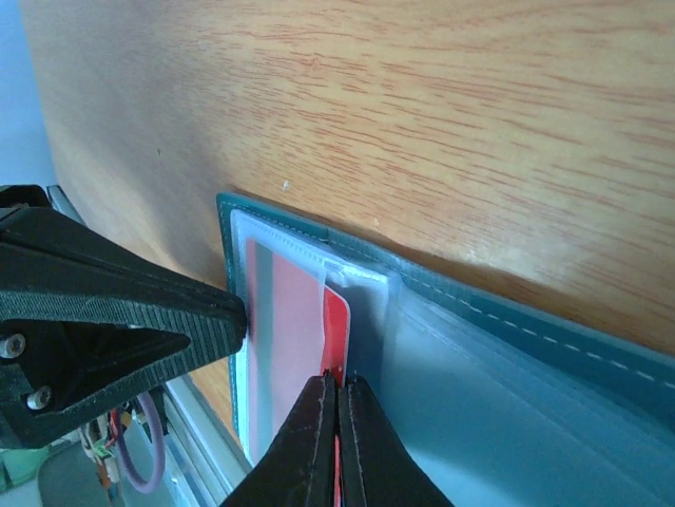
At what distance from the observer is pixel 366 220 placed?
93 millimetres

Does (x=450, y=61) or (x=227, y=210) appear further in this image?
(x=227, y=210)

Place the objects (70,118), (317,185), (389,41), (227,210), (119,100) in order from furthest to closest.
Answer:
(70,118)
(119,100)
(227,210)
(317,185)
(389,41)

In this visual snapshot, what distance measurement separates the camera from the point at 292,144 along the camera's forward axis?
0.108 metres

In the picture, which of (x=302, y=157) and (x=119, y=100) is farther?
(x=119, y=100)

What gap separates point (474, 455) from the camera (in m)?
0.081

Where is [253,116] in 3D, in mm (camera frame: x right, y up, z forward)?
(-23, 38, 119)

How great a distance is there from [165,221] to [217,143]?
8.2cm

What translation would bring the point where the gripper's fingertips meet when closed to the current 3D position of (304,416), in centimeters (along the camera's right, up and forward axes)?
(-0.6, 0.5, -2.3)

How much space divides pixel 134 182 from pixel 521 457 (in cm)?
22.8

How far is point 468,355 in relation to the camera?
76mm

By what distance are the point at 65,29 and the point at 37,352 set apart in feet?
0.823

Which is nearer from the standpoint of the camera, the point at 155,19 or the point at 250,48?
the point at 250,48

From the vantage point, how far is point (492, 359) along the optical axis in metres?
0.073

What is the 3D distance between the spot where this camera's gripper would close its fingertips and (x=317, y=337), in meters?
0.018

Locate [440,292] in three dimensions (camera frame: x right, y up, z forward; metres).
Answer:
(0.020, -0.008, 0.079)

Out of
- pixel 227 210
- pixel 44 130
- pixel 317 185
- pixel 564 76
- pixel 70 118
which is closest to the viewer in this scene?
pixel 564 76

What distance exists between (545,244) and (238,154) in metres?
0.097

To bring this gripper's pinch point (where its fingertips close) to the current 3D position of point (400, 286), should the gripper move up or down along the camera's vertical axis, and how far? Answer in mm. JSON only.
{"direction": "up", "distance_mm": 26}

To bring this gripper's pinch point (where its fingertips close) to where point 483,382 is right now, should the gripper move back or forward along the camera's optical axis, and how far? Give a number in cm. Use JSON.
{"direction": "back", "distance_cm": 2.0}

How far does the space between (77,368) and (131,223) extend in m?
0.140

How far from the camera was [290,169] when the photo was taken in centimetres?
11.1

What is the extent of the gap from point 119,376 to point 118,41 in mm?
159

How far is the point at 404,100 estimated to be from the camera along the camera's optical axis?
0.077 meters

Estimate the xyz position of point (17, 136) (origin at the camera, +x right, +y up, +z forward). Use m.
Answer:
(-0.385, 0.138, 0.498)

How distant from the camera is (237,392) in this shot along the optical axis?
0.519 ft

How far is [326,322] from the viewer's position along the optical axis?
0.333 ft
